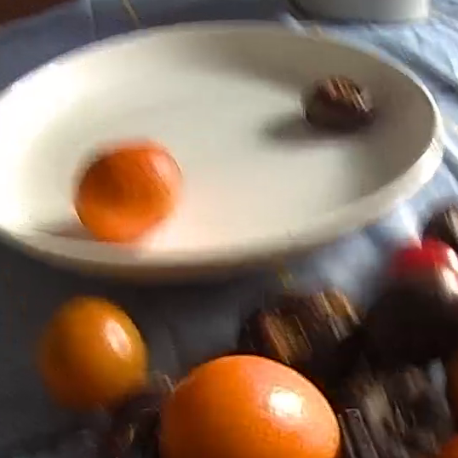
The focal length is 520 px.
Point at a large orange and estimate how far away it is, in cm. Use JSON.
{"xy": [249, 441], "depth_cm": 9.4}
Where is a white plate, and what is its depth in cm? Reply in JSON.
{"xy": [272, 187], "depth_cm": 25.3}
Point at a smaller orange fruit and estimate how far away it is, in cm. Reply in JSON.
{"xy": [93, 352], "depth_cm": 15.8}
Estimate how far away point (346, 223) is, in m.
0.184
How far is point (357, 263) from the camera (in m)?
0.225
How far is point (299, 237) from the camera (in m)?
0.179
